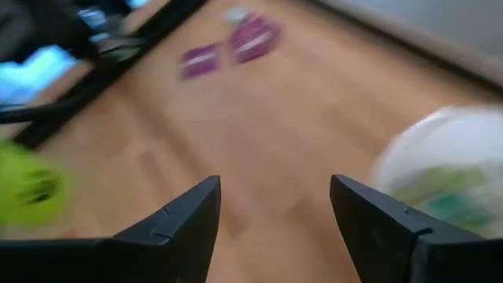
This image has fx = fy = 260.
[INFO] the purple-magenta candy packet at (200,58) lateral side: Left
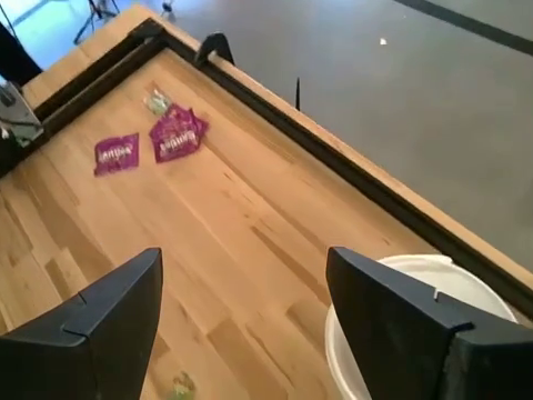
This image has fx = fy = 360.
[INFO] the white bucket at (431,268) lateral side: Right
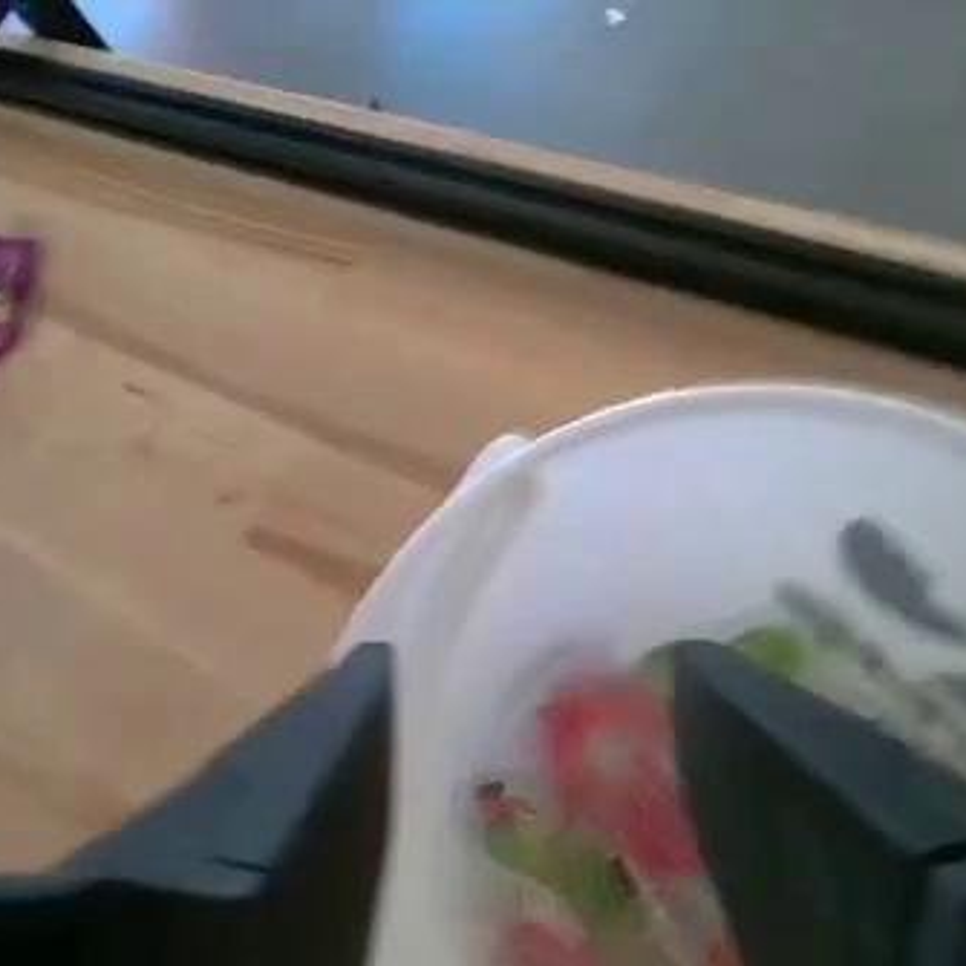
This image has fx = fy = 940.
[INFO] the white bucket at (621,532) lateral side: Right
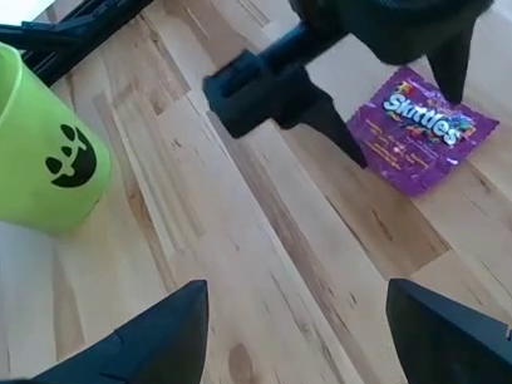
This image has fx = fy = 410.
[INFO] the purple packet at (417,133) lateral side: Right
